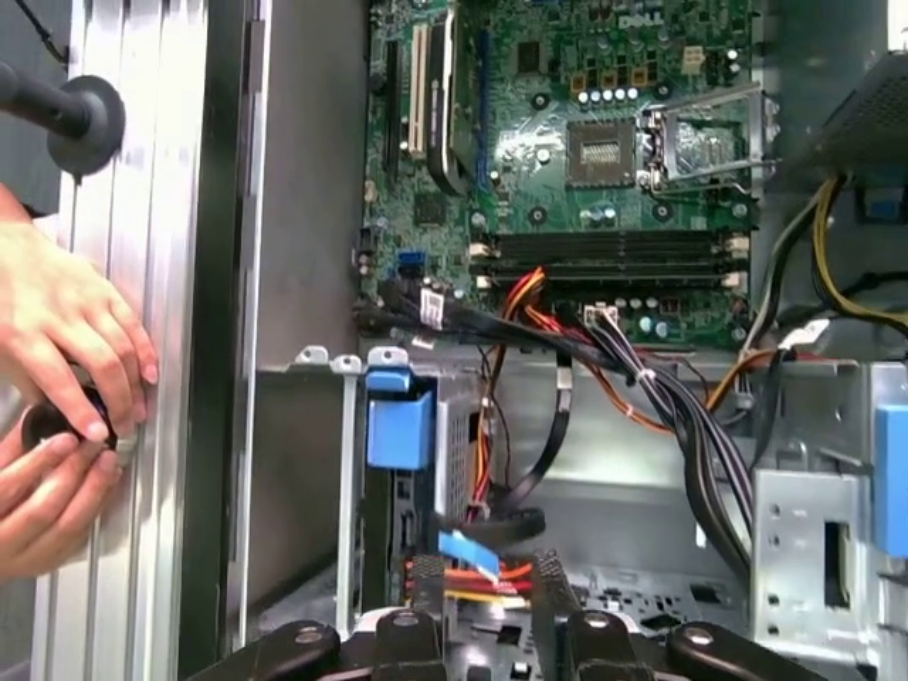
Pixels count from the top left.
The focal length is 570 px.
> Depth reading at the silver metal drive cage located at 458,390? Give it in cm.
26.6 cm
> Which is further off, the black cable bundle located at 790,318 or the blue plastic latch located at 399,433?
the black cable bundle
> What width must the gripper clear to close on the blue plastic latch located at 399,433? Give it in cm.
2.6 cm
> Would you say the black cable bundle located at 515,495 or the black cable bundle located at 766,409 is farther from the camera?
the black cable bundle located at 515,495
